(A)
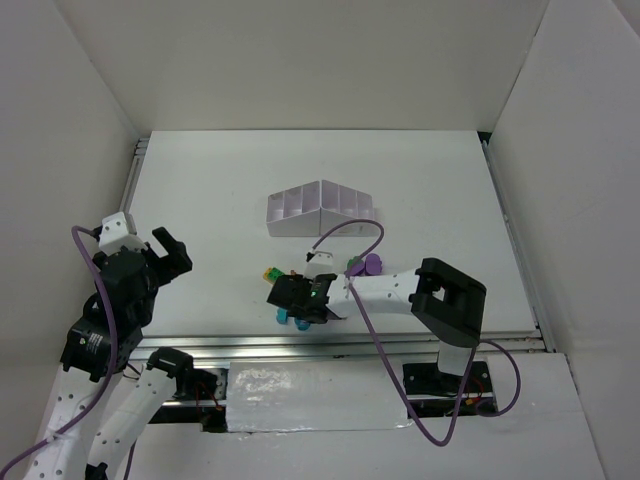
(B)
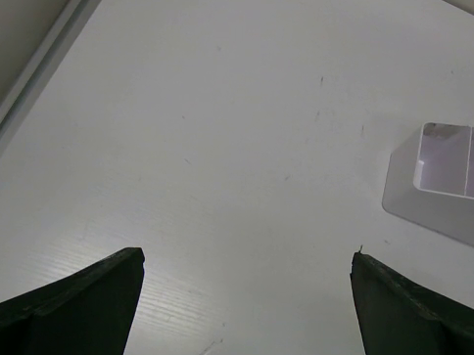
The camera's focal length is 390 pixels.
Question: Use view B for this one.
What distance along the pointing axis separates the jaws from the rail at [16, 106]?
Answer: around 27.0 centimetres

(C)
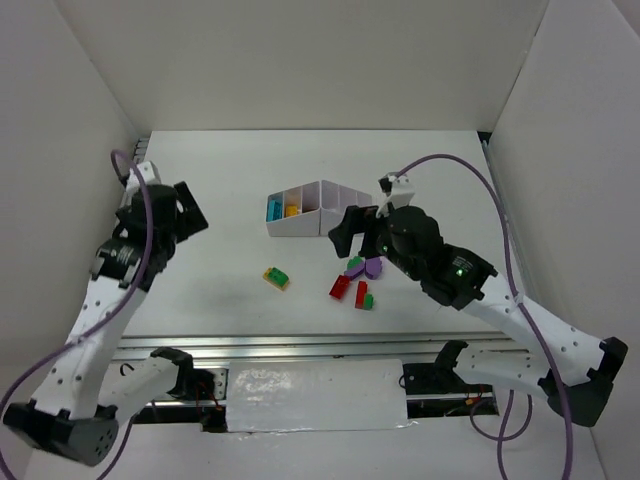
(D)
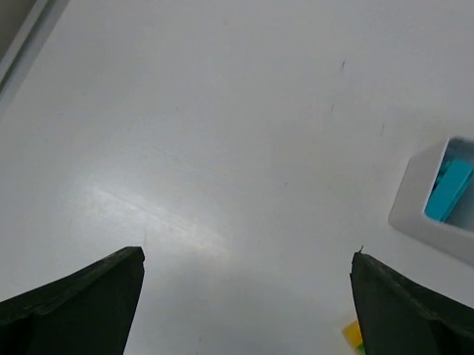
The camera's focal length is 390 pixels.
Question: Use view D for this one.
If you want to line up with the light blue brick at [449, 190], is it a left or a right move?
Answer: right

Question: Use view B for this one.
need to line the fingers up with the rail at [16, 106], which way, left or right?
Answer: left

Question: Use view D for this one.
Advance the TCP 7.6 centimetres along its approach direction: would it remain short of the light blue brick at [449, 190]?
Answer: yep

